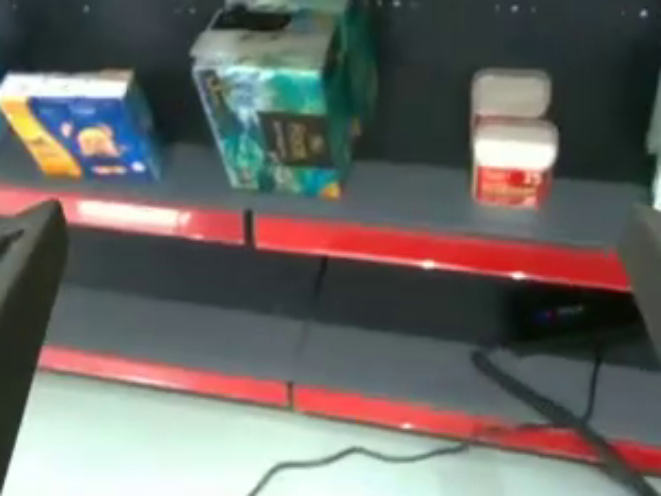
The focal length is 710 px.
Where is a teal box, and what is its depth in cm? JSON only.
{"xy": [267, 57], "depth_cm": 68.6}
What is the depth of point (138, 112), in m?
0.793
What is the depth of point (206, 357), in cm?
108.6
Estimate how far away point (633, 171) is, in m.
0.792
